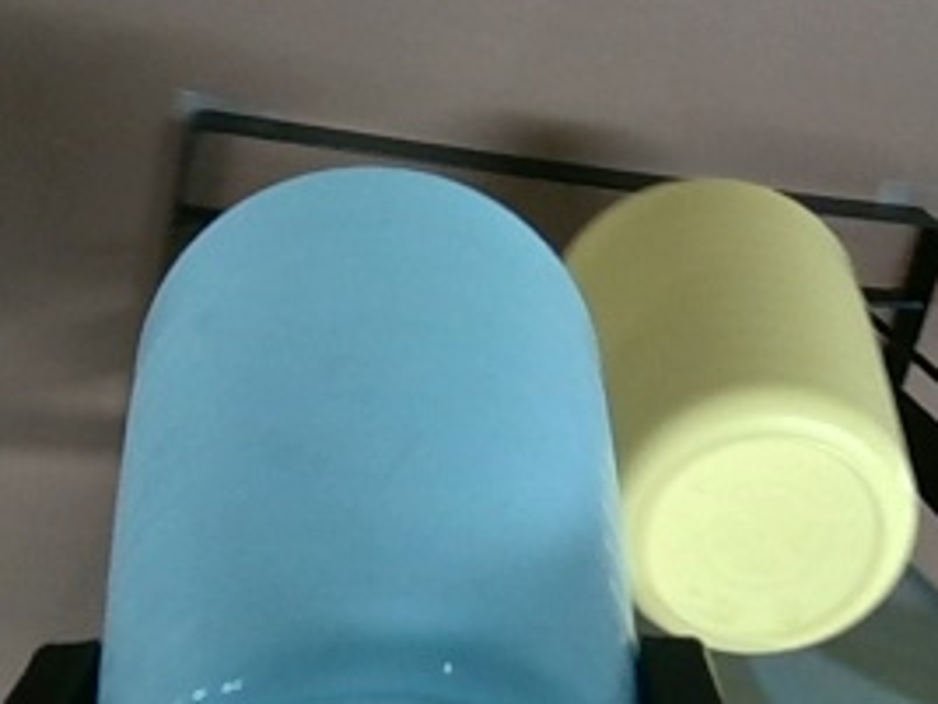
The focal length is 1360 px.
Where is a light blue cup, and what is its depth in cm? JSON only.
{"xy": [362, 597], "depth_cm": 13.0}
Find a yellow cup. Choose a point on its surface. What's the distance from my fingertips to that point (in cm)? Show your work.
Where the fingertips would meet: at (373, 700), depth ~ 16.4 cm
Yellow cup: at (736, 429), depth ~ 25.4 cm
Ahead = object depth - fingertip depth = 25.4 - 16.4 = 9.0 cm
Right of the fingertips ~ 6.2 cm
Down from the fingertips ~ -1.7 cm
Straight-line distance = sqrt(ahead**2 + right**2 + down**2) = sqrt(9.0**2 + 6.2**2 + (-1.7)**2) = 11.1 cm
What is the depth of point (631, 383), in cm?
26.9
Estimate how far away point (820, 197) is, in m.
0.42
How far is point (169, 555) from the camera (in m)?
0.14
